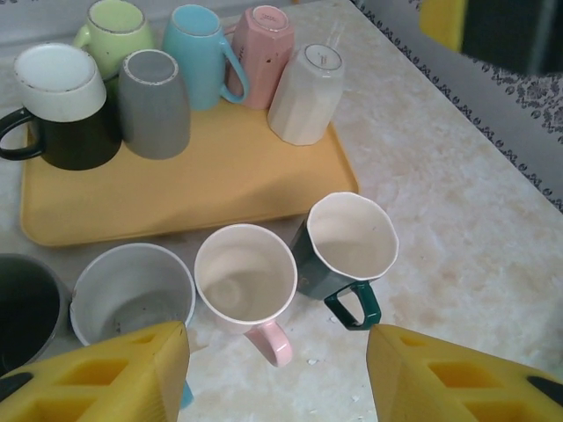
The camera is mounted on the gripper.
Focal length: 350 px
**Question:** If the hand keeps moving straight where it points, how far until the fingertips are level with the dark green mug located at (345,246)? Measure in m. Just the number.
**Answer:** 0.238

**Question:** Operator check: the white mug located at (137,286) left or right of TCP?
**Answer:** left

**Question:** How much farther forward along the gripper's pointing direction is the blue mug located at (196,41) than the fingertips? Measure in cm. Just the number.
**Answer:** 35.4

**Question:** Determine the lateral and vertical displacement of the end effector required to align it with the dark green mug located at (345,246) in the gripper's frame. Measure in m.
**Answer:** right 0.069 and down 0.115

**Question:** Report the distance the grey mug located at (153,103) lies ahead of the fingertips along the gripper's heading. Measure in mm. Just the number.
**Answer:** 289

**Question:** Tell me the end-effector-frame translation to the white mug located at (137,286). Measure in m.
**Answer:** left 0.121, down 0.114 and forward 0.169

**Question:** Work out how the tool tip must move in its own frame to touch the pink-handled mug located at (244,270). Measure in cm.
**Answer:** left 3.2, down 12.3 and forward 20.6

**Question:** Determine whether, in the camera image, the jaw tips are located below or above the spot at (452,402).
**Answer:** Above

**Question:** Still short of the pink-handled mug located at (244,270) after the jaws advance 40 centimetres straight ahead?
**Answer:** No

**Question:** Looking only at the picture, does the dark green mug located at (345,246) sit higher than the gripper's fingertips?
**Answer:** Yes

